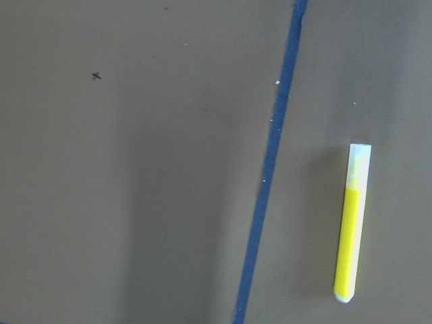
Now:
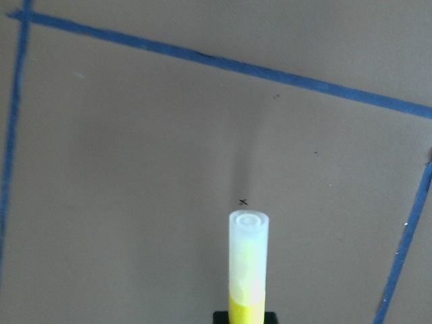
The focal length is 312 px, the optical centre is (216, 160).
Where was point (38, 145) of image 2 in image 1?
out of view
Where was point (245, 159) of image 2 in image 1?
[92, 26]
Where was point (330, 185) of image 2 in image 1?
[185, 45]
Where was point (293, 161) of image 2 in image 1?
[142, 21]
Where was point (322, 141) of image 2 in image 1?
out of view
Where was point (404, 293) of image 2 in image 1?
[287, 170]
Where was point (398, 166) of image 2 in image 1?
[260, 11]
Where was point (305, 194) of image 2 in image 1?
[159, 59]
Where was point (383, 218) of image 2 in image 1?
[250, 78]
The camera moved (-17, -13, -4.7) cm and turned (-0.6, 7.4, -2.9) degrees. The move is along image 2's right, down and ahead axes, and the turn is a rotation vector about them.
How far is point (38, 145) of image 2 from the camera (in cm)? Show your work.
In image 1: out of view, so can't triangulate
Depth by eye ≈ 31.7 cm
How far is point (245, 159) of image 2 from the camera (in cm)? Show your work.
In image 1: (92, 26)
Lens distortion: small
With the camera's turn undone = (92, 26) rotated by (0.6, -7.4, 2.9) degrees = (50, 6)
Shift in x = 50 − 245 = -195 px
Pixels from centre = 50 − 216 = -166 px
Depth = (focal length × move right − pixels from centre × move ahead) / shift = (312 × (-17) − (-166) × (-4.7)) / (-195) = (-5304 − 780.2) / (-195) = -6084.2 / (-195) = 31.2 cm
